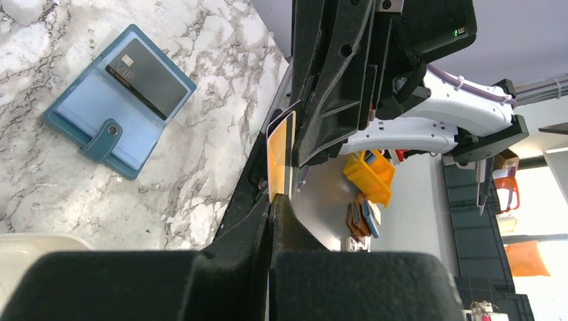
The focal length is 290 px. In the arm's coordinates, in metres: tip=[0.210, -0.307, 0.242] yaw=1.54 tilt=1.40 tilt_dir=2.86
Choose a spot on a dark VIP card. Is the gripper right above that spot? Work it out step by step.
Dark VIP card: pixel (134, 67)
Where the gripper would land: (74, 238)
Gap right in the picture ≈ 0.005 m
Gap up in the picture ≈ 0.193 m
Picture right, in the arm's axes = (cos(yaw), sin(yaw)) = (cos(1.54), sin(1.54)) = (0.031, 1.000)
Picture up, in the arm's axes = (-sin(yaw), cos(yaw)) = (-1.000, 0.031)
Move = gap right × picture right + gap up × picture up = 0.005 × (0.031, 1.000) + 0.193 × (-1.000, 0.031) = (-0.193, 0.011) m
Goal = tip + move = (0.210, -0.307) + (-0.193, 0.011) = (0.017, -0.296) m
Length of the move = √((-0.193)² + 0.011²) = 0.193 m
Lined up (within 0.02 m)? 0.193 ≥ 0.02, so no
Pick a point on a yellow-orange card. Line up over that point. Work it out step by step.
Yellow-orange card: pixel (280, 137)
Where the gripper would land: (74, 238)
Gap right in the picture ≈ -0.006 m (measured parallel to the ground, though from here the point appears right of the landing spot)
Gap up in the picture ≈ 0.032 m
Picture right, in the arm's axes = (cos(yaw), sin(yaw)) = (cos(1.54), sin(1.54)) = (0.031, 1.000)
Picture up, in the arm's axes = (-sin(yaw), cos(yaw)) = (-1.000, 0.031)
Move = gap right × picture right + gap up × picture up = -0.006 × (0.031, 1.000) + 0.032 × (-1.000, 0.031) = (-0.032, -0.005) m
Goal = tip + move = (0.210, -0.307) + (-0.032, -0.005) = (0.178, -0.312) m
Length of the move = √((-0.032)² + (-0.005)²) = 0.032 m
Lined up to begin with (within 0.02 m)? 0.032 ≥ 0.02, so no
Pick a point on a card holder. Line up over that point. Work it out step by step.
Card holder: pixel (113, 110)
Where the gripper would land: (74, 238)
Gap right in the picture ≈ -0.002 m
Gap up in the picture ≈ 0.134 m
Picture right, in the arm's axes = (cos(yaw), sin(yaw)) = (cos(1.54), sin(1.54)) = (0.031, 1.000)
Picture up, in the arm's axes = (-sin(yaw), cos(yaw)) = (-1.000, 0.031)
Move = gap right × picture right + gap up × picture up = -0.002 × (0.031, 1.000) + 0.134 × (-1.000, 0.031) = (-0.134, 0.002) m
Goal = tip + move = (0.210, -0.307) + (-0.134, 0.002) = (0.076, -0.305) m
Length of the move = √((-0.134)² + 0.002²) = 0.134 m
Lined up to begin with (within 0.02 m)? 0.134 ≥ 0.02, so no
